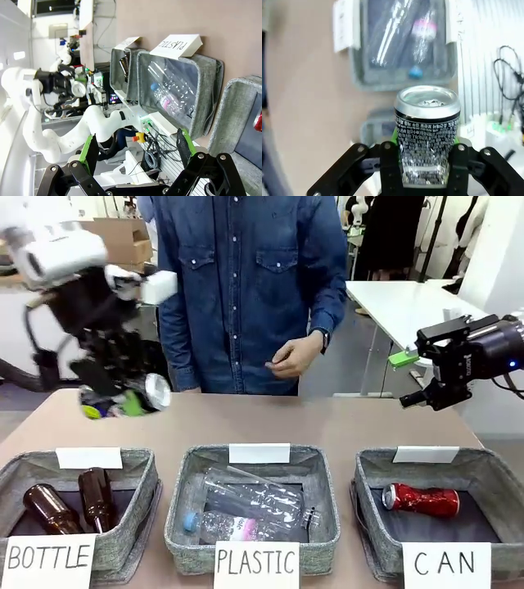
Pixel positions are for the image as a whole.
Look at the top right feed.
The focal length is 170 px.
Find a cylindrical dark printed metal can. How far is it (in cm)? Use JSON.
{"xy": [426, 131], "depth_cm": 10.2}
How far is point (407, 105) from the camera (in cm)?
10.4
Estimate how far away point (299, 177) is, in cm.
43.2
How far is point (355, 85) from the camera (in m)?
0.325
